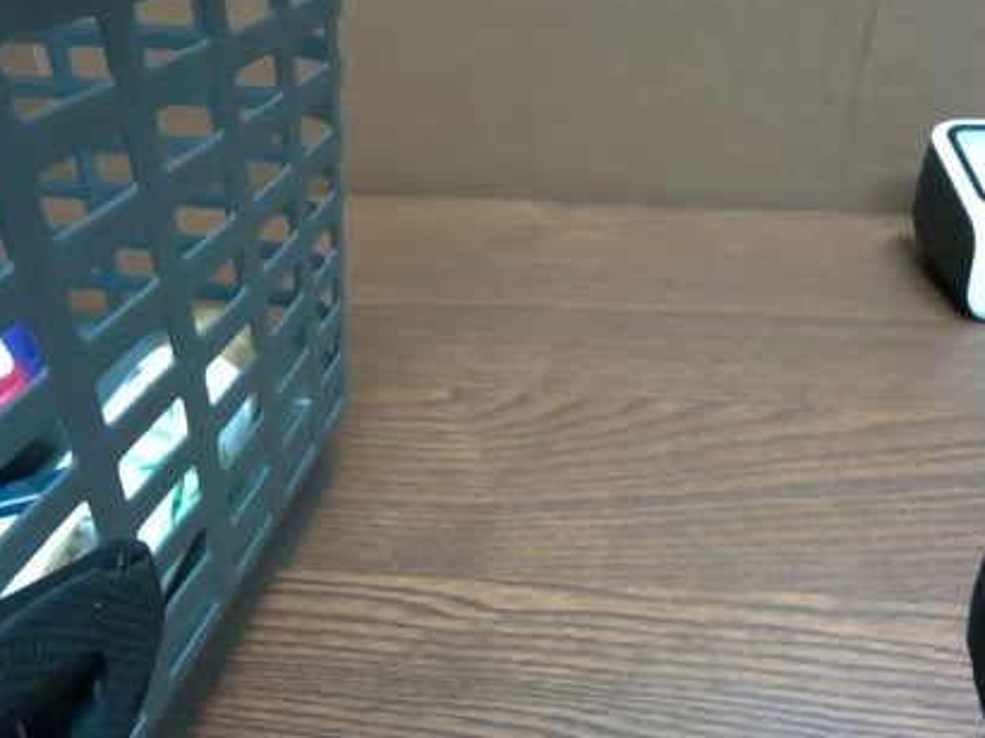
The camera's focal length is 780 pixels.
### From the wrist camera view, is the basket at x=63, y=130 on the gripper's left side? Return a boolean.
true

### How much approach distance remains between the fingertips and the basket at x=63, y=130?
2.6 inches more.

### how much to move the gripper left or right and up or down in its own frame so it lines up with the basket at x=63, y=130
Move the gripper 3.4 inches to the left and 1.6 inches up.

